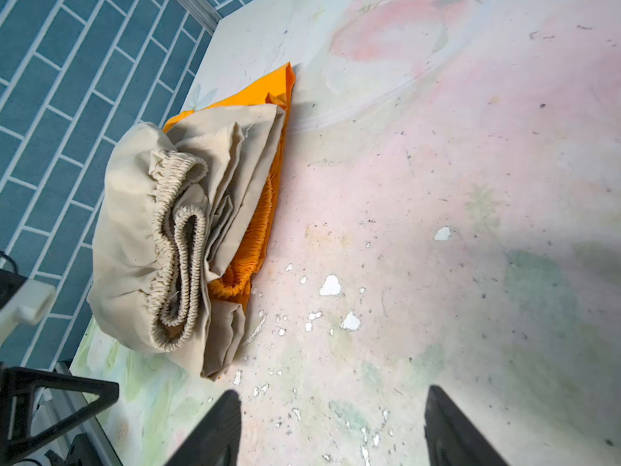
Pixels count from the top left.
Operator: What distance is the surface at <275, 44> from the camera at (centimeters)?
Robot: approximately 46.9 centimetres
Operator: If you stretched a string from the surface at <164, 169> straight to the surface at <275, 44>, how long would it be (centimeters)?
Robot: approximately 30.7 centimetres
Operator: Distance of the surface at <181, 161> relative to the surface at <181, 463> (centimeters)?
Robot: approximately 24.3 centimetres
Operator: How far is the surface at <260, 309> to the surface at <320, 197> (centimeters)?
Robot: approximately 12.1 centimetres
Operator: hey which is further back, the surface at <320, 197> or the surface at <181, 463>
Robot: the surface at <320, 197>
